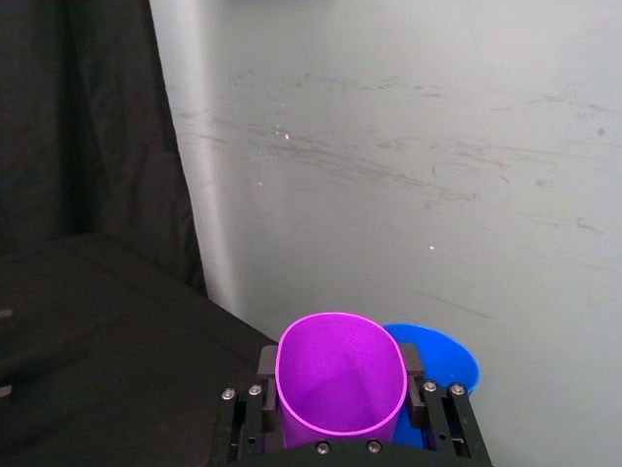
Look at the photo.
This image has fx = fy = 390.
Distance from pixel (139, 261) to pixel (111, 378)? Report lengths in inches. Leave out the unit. 11
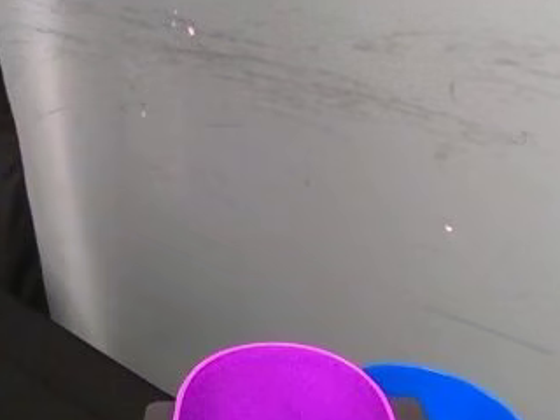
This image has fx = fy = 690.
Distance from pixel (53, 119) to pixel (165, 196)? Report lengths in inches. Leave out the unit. 9
